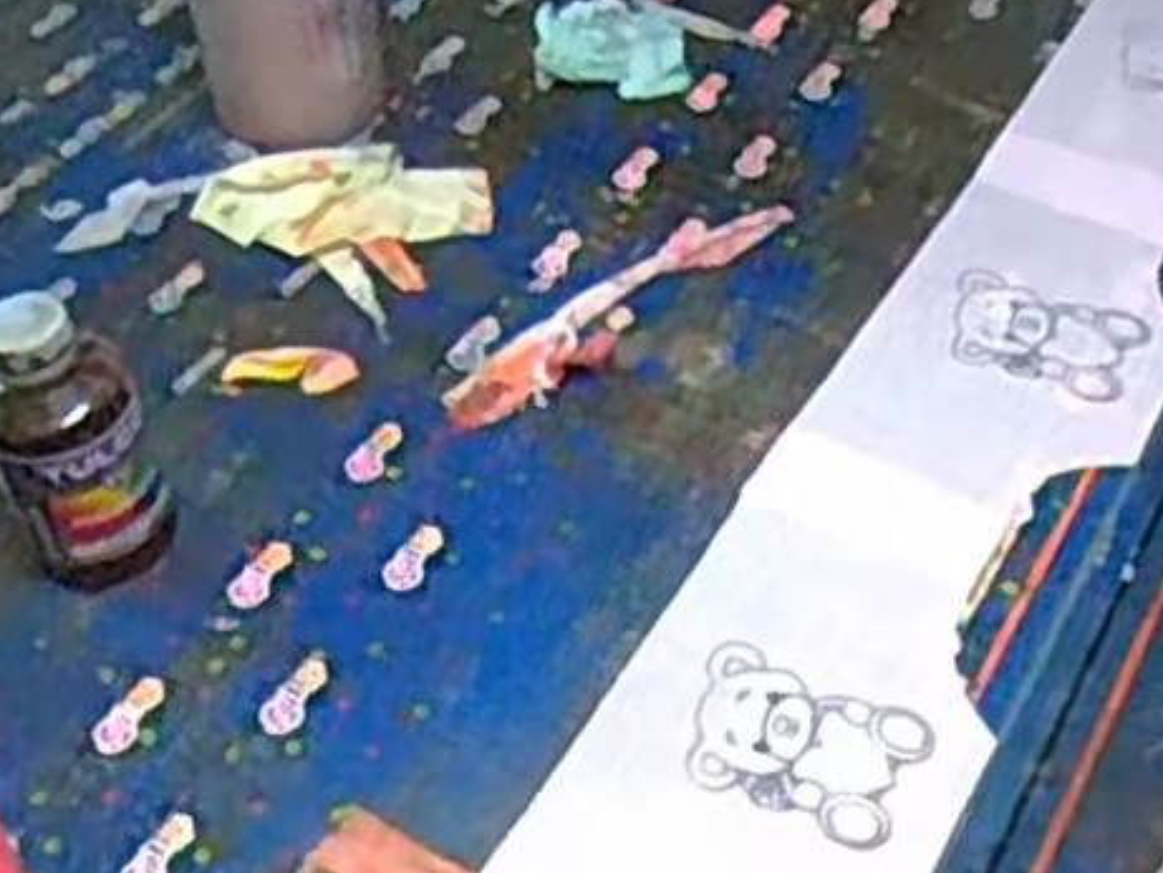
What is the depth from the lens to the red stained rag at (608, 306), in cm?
80.6
